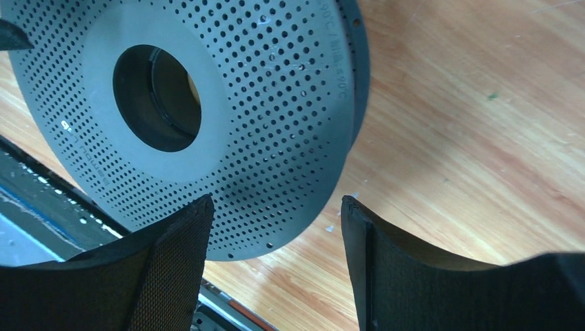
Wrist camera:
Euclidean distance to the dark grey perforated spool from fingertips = 0.070 metres
